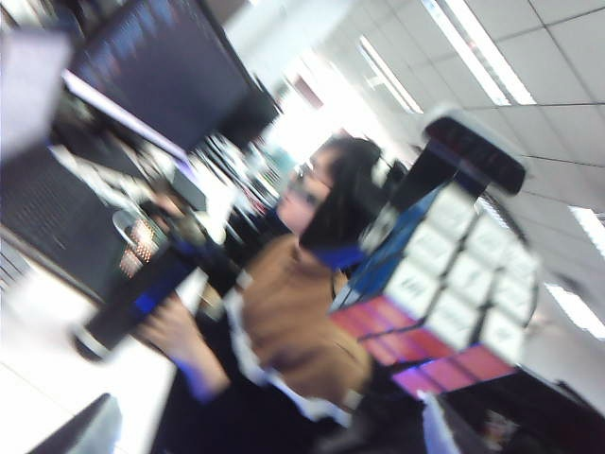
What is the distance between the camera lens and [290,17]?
3.947 metres

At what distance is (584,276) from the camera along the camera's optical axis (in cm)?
452.0

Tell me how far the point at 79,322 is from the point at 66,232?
199 millimetres

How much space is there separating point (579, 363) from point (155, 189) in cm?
510.7

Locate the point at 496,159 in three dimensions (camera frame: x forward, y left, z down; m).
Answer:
(0.274, -0.118, -0.044)

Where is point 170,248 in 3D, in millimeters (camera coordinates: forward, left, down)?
(553, 180, 26)

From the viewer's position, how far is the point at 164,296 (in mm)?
579

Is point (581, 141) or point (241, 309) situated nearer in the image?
point (241, 309)

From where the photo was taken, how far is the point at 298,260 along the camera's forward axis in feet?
2.968

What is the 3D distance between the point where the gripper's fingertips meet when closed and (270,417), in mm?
749

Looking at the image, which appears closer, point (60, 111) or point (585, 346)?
point (60, 111)

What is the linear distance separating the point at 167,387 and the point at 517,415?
0.513m

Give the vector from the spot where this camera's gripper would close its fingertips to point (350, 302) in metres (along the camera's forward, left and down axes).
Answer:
(0.091, -0.026, -0.006)

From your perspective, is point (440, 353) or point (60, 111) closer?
point (440, 353)

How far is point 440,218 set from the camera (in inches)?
6.84

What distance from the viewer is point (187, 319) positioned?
77.0 cm

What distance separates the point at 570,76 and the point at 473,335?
322.7 cm

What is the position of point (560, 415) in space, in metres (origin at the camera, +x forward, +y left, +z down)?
(0.404, -0.234, 0.176)

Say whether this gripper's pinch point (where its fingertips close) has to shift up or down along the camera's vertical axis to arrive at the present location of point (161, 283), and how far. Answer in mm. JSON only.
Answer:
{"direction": "down", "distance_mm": 35}

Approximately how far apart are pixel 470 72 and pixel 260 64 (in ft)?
6.210

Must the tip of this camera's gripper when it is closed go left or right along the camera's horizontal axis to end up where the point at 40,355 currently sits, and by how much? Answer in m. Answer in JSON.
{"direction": "left", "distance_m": 0.325}

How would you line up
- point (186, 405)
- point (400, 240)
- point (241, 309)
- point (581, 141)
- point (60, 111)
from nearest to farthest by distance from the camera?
1. point (400, 240)
2. point (186, 405)
3. point (241, 309)
4. point (60, 111)
5. point (581, 141)

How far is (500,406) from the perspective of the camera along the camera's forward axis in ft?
1.309

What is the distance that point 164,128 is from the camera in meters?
1.227

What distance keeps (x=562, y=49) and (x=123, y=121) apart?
2701 millimetres

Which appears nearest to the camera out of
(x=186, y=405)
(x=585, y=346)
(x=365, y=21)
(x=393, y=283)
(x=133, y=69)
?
(x=393, y=283)

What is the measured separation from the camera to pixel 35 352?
0.530 meters
